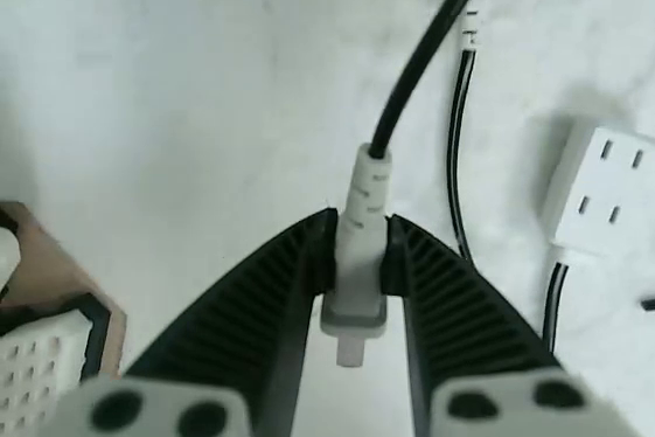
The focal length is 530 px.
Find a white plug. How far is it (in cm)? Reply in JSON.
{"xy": [596, 199], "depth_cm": 20.3}
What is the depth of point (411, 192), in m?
0.22
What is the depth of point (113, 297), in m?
0.23
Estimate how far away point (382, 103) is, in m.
0.22
